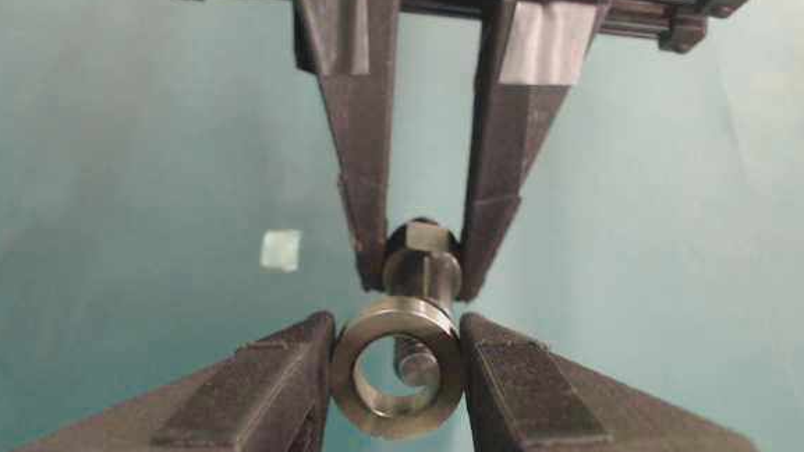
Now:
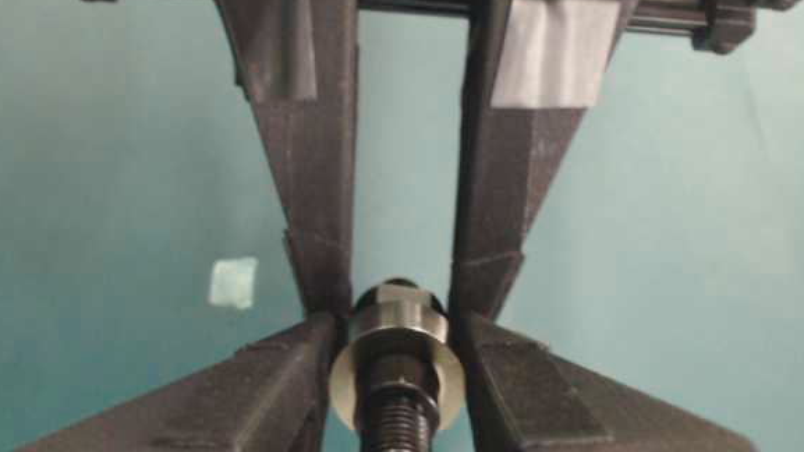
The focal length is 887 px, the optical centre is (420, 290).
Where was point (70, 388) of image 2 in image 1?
[147, 332]
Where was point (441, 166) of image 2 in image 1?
[454, 156]
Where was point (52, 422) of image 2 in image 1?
[133, 359]
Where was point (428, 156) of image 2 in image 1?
[444, 148]
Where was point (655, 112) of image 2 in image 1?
[640, 112]
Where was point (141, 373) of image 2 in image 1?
[206, 320]
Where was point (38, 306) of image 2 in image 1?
[118, 266]
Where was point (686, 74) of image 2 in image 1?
[667, 81]
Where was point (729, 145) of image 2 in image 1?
[705, 140]
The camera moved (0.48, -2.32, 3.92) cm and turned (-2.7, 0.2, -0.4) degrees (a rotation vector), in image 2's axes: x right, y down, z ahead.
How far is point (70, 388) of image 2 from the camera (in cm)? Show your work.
Same point in image 1: (147, 332)
Lens distortion: small
With the camera's turn undone = (147, 332) rotated by (2.7, -0.2, 0.4) degrees = (144, 288)
Disparity in y = 288 − 388 = -100 px
Pixels from centre = 288 − 290 = -2 px
Depth = (focal length × move down − pixels from centre × move ahead) ÷ disparity = (887 × (-2.32) − (-2) × 3.92) ÷ (-100) = (-2057.84 − (-7.84)) ÷ (-100) = -2050 ÷ (-100) = 20.5 cm
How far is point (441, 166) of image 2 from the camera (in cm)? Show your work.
Same point in image 1: (454, 156)
Lens distortion: small
With the camera's turn undone = (454, 156) rotated by (2.7, -0.2, 0.4) degrees = (452, 113)
Disparity in y = 113 − 166 = -53 px
Pixels from centre = 113 − 290 = -177 px
Depth = (focal length × move down − pixels from centre × move ahead) ÷ disparity = (887 × (-2.32) − (-177) × 3.92) ÷ (-53) = (-2057.84 − (-693.84)) ÷ (-53) = -1364 ÷ (-53) = 25.7 cm
